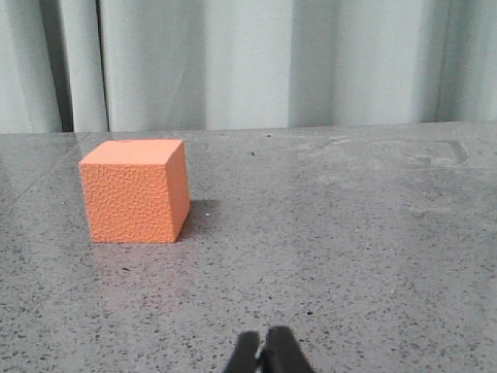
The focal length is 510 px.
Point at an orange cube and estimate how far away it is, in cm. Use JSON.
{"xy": [134, 178], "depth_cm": 34.3}
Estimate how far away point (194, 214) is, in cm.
40.8
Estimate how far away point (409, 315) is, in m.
0.277
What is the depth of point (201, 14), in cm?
60.3
